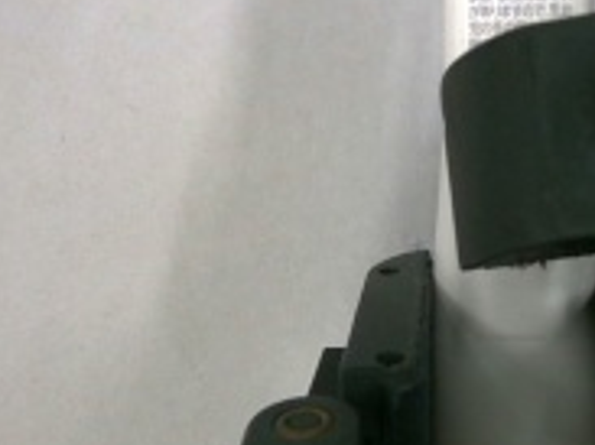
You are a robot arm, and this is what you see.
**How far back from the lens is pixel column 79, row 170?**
139 mm.

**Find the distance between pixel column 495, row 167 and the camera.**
62 mm.

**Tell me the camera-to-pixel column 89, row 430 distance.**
137 mm.

